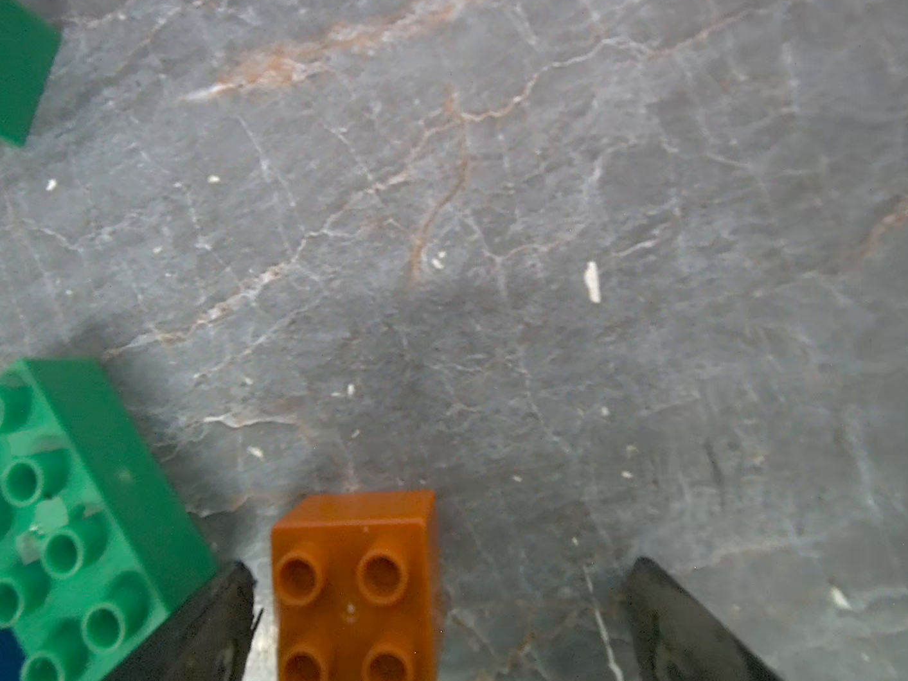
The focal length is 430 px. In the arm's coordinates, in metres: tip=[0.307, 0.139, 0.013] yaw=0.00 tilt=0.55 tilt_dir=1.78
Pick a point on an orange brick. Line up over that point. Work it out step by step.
Orange brick: at (356, 590)
Spot straight below the gripper: (442, 580)
Offset right in the picture ≈ -0.015 m
Offset up in the picture ≈ 0.003 m
Picture right, in the arm's axes = (cos(yaw), sin(yaw)) = (cos(0.00), sin(0.00)) = (1.000, 0.000)
Picture up, in the arm's axes = (-sin(yaw), cos(yaw)) = (0.000, 1.000)
Move = offset right × picture right + offset up × picture up = -0.015 × (1.000, 0.000) + 0.003 × (0.000, 1.000) = (-0.015, 0.003) m
Target = tip + move = (0.307, 0.139) + (-0.015, 0.003) = (0.292, 0.142) m
Distance to move = √((-0.015)² + 0.003²) = 0.015 m
Lined up before moving (within 0.02 m)? 0.015 < 0.02, so yes
